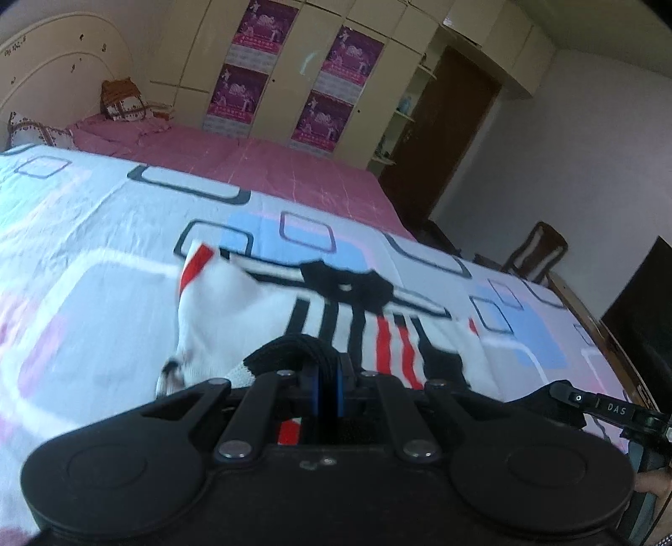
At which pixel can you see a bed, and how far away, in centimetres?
(105, 252), 31 centimeters
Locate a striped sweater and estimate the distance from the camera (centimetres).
(357, 319), 38 centimeters
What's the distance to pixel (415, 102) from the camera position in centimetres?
262 centimeters
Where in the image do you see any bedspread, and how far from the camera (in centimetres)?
(83, 234), 31 centimeters
